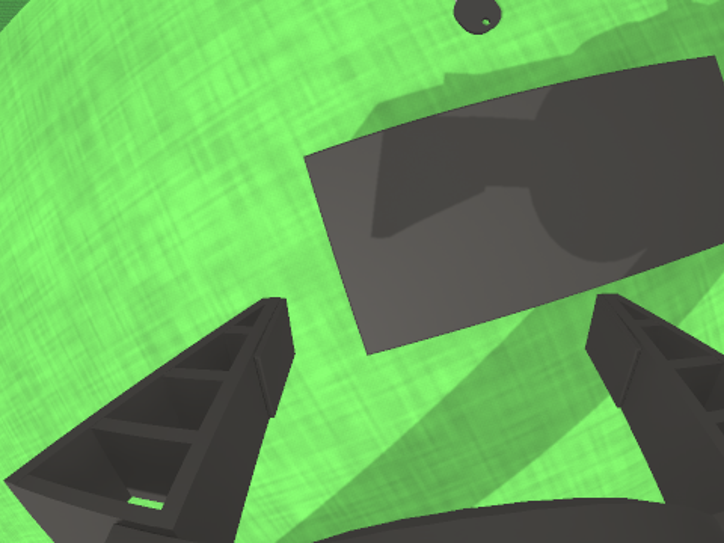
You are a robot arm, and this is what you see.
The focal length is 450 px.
Please report the distance between the lens and the box at (531, 198). Answer in centimeters. Just the number.
15.2
Farther one, the spot at (350, 281) or the spot at (270, 445)?
spot at (270, 445)
Less than 47 cm from the camera: is that where the spot at (539, 367) is? Reply YES or NO.
YES
Give an estimate of the distance between the spot at (350, 281) and the spot at (195, 83). Answer in centimeters. Just the number.
14.2
Could you estimate how far the spot at (598, 216) is from the camera (centimeters)? Just the number.
14.9
